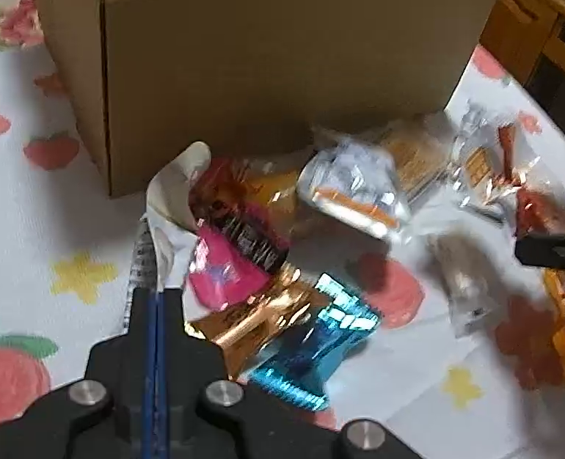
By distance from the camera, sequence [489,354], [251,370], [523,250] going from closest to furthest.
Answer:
[251,370] < [523,250] < [489,354]

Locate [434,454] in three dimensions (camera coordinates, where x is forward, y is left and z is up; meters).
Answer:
(0.196, -0.082, -0.110)

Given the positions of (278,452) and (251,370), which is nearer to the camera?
(278,452)

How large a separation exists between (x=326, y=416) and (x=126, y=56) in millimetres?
183

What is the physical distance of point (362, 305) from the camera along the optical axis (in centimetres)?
22.0

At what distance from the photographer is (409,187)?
0.281 metres

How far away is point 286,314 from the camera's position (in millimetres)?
204

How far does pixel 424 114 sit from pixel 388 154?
0.343 ft

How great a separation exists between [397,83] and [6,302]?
283 mm

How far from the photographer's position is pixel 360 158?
26.0 cm

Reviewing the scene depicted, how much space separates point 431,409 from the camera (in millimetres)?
211

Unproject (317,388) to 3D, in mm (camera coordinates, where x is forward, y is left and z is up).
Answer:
(191, -18, -69)

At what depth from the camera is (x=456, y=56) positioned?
12.81 inches

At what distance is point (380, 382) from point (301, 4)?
0.186m

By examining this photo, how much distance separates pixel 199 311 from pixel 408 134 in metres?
0.196

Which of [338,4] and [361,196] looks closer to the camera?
[338,4]

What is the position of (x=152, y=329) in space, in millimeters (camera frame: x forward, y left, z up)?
(103, 30, -24)

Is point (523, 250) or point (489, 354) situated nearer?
point (523, 250)

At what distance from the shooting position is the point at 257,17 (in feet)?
0.620

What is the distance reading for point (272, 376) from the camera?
0.630ft

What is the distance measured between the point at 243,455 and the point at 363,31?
0.231 m

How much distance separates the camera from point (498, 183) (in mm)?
238

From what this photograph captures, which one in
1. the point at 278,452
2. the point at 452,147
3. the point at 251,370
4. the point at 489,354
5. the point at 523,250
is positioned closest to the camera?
the point at 278,452
